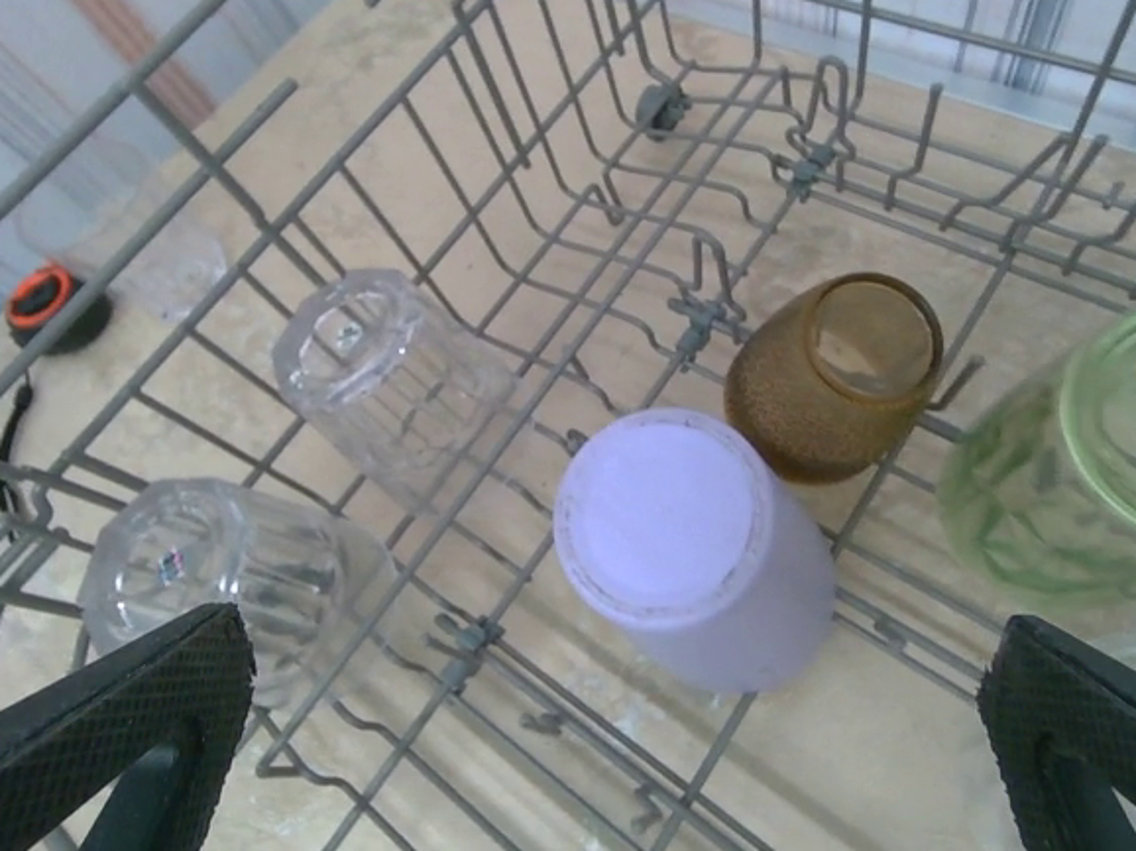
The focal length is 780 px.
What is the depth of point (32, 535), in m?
0.28
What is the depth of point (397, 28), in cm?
61.0
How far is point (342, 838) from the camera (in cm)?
31.1
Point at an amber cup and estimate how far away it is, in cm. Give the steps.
Position in the image: (832, 384)
Edges: (780, 311), (901, 440)
Size in the image = √((901 − 780)² + (440 − 311)²) = 177 px
Physical size ≈ 6.3 cm
Distance from the camera = focal length × physical size ÷ size in the image = 780 × 6.3 ÷ 177 = 27.8 cm
